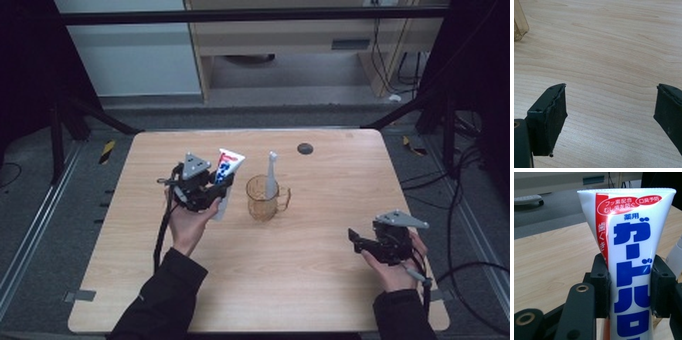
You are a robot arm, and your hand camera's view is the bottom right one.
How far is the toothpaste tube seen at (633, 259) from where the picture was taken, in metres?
roughly 0.081 m
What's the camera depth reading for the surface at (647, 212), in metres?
roughly 0.075 m
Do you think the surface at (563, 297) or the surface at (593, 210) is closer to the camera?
the surface at (593, 210)
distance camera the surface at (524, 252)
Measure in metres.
roughly 0.370 m
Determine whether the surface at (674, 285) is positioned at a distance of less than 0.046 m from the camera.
no
